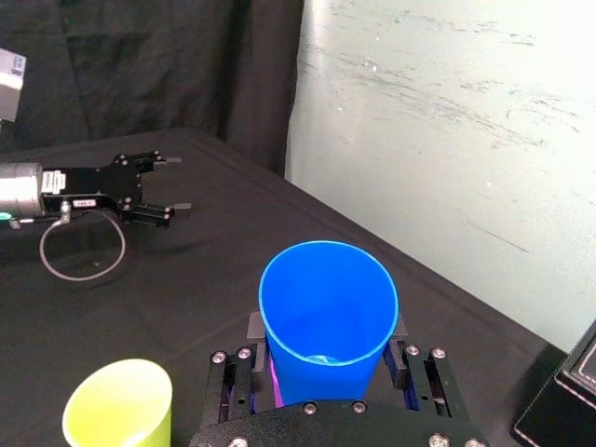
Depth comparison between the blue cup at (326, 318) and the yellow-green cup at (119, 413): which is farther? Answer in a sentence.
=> Of the blue cup at (326, 318) and the yellow-green cup at (119, 413), the camera is farther from the yellow-green cup.
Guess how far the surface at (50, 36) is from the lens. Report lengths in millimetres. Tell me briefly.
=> The depth of the surface at (50, 36) is 642 millimetres.
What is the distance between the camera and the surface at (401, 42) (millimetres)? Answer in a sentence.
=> The surface at (401, 42) lies at roughly 726 millimetres from the camera.
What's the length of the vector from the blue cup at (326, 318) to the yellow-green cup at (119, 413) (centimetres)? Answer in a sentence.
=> The segment joining the blue cup at (326, 318) and the yellow-green cup at (119, 413) has a length of 18.4 centimetres.
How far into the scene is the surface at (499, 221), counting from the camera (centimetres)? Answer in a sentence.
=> The camera is separated from the surface at (499, 221) by 67.9 centimetres.
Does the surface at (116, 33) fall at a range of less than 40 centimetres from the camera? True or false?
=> false
